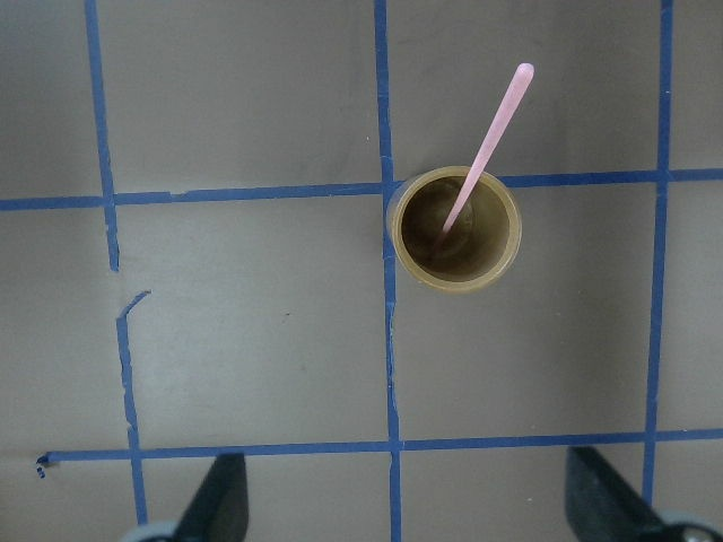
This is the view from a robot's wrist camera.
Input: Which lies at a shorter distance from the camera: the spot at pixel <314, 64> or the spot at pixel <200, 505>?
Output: the spot at pixel <200, 505>
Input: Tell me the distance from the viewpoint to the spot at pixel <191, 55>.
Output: 442mm
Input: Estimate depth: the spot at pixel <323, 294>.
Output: 471mm
